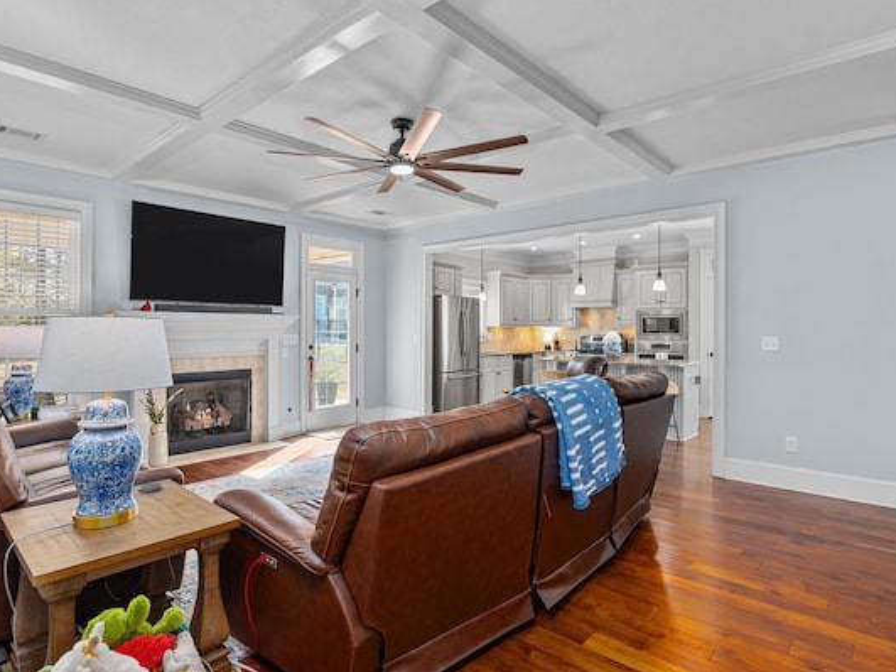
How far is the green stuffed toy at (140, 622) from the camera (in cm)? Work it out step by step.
Endpoints: (82, 635), (184, 610)
Real span ≈ 20.3 cm
Span in pixels = sqrt((184 - 82)^2 + (635 - 610)^2) = 105 px
Focal length ≈ 530 px
Depth = focal length * real span / span in pixels = 530 * 20.3 / 105 = 102.5 cm
